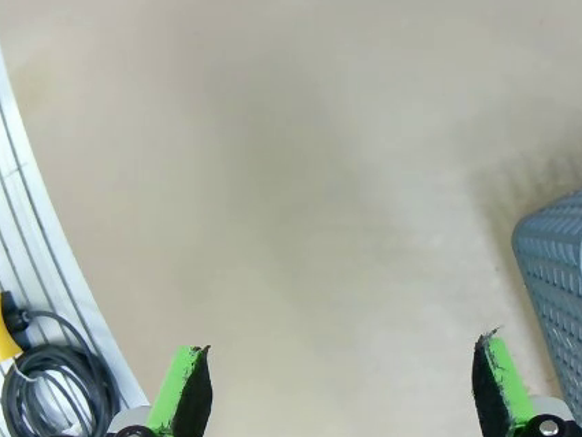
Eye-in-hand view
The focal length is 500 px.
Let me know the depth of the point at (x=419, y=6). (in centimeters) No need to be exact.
The point at (x=419, y=6) sits about 32 centimeters away.
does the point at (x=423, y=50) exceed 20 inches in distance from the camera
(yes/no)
no
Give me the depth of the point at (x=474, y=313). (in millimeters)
330 millimeters, roughly.
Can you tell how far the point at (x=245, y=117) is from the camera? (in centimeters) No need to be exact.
Looks like 34 centimeters.
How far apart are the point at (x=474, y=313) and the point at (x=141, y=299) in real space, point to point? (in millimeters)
About 240 millimeters, straight-line.
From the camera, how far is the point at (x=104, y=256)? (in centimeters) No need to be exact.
Around 35 centimeters.
